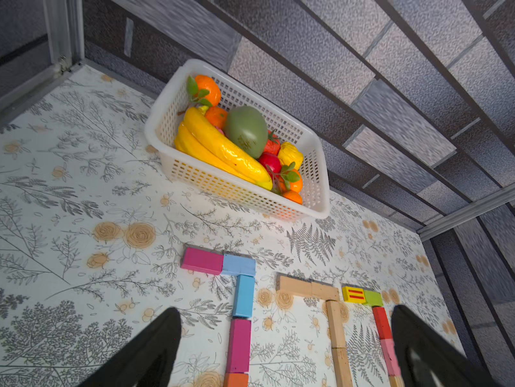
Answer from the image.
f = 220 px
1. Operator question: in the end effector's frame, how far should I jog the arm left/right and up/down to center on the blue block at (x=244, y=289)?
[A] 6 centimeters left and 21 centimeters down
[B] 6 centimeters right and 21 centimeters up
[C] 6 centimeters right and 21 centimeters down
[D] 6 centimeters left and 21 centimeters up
[A]
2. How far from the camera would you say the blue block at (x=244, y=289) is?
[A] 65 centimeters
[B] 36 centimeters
[B]
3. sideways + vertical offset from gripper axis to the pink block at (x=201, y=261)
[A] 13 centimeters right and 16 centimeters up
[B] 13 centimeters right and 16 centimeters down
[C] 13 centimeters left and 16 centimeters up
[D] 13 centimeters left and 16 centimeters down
[D]
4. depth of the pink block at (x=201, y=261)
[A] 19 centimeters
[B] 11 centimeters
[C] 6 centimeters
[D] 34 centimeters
[D]
